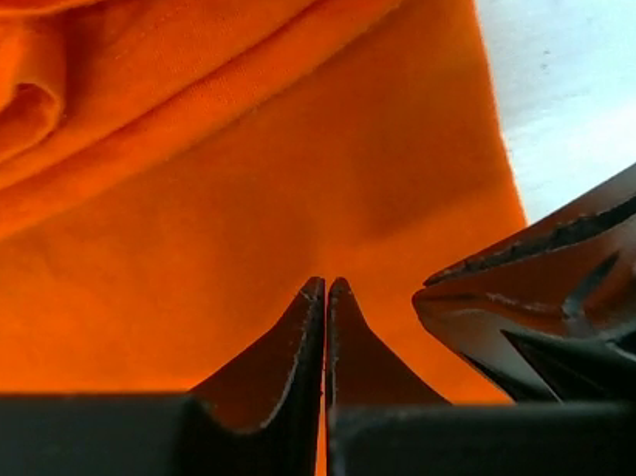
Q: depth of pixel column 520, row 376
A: approx. 0.100 m
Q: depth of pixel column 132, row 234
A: approx. 0.150 m
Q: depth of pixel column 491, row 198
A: approx. 0.166 m
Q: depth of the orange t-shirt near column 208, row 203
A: approx. 0.151 m
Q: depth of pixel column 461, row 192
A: approx. 0.163 m
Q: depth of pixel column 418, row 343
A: approx. 0.169 m
